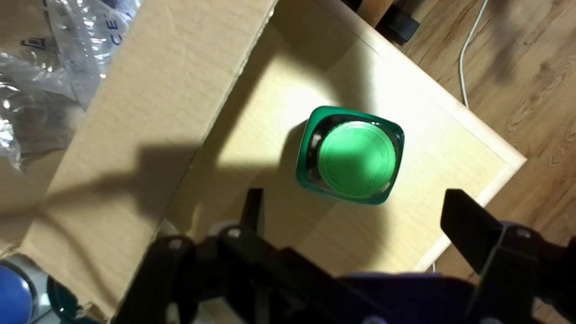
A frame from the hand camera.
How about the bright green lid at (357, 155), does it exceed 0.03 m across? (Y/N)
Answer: Y
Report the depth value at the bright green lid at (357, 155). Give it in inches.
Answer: Depth: 9 in.
